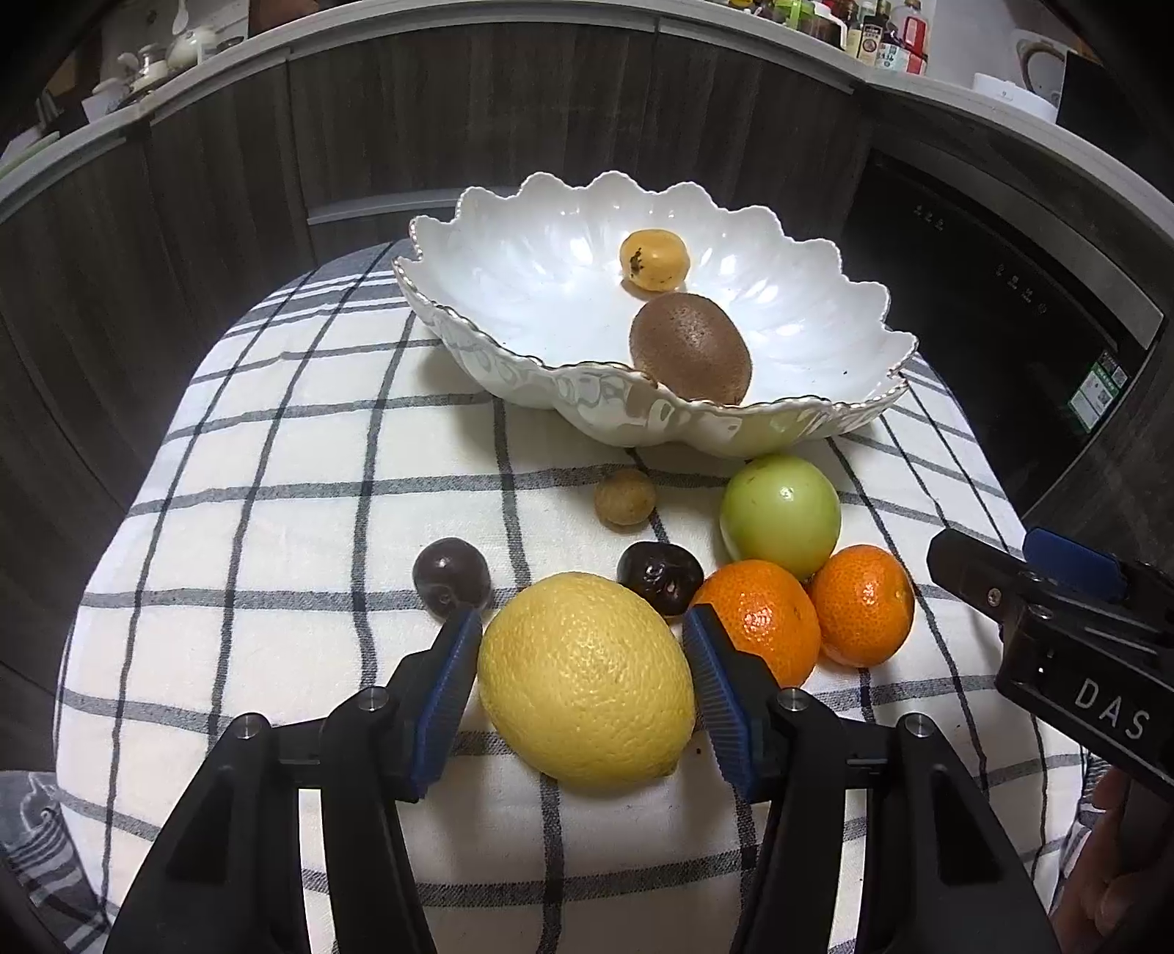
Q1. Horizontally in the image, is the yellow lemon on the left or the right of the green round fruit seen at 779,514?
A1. left

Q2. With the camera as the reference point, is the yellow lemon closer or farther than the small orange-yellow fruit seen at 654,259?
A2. closer

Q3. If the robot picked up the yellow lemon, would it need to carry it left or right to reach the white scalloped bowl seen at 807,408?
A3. right

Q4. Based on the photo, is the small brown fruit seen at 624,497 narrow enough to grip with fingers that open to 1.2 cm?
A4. no

